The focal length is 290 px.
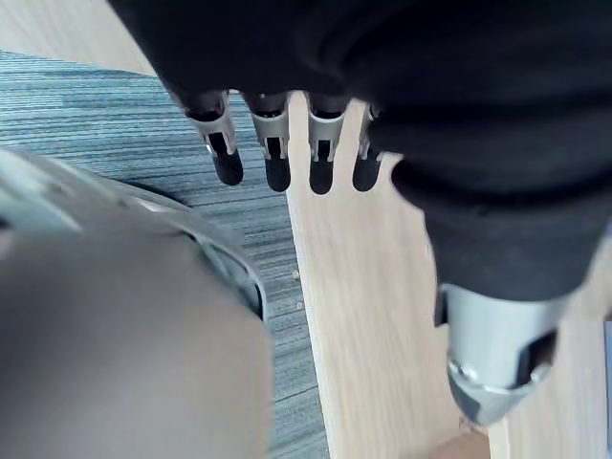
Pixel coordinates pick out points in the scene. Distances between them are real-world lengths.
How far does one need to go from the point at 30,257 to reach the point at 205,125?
8.0 centimetres

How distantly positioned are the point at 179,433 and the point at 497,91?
0.145 m

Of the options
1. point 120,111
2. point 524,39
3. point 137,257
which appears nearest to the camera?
point 524,39

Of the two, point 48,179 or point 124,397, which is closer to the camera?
point 124,397

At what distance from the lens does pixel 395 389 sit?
2.036ft

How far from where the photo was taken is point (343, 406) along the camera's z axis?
1.921ft

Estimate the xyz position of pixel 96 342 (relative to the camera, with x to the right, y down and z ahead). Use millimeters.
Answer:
(-78, 37, 104)

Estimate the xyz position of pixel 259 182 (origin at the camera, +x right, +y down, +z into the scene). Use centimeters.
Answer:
(-11.4, -11.6, 59.9)

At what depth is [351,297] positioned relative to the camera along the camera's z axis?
0.587 meters

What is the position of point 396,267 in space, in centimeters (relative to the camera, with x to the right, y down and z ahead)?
(17.4, 6.2, 61.9)

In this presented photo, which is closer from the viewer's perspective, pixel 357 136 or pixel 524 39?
pixel 524 39

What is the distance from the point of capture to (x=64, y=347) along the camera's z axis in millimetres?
95

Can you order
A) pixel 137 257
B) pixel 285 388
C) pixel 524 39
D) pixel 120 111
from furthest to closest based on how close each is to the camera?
pixel 285 388, pixel 120 111, pixel 137 257, pixel 524 39

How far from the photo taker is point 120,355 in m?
0.108

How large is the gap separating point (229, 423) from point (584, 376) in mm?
272

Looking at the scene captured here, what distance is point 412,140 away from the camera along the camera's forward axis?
1.93 inches

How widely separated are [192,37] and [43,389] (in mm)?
105

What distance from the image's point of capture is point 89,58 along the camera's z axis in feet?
1.425

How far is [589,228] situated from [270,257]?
0.584m

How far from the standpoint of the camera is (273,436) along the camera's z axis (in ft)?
1.993

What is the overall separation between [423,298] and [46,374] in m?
0.648

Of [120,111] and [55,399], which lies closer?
[55,399]

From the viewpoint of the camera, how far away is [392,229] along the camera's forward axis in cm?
61.5
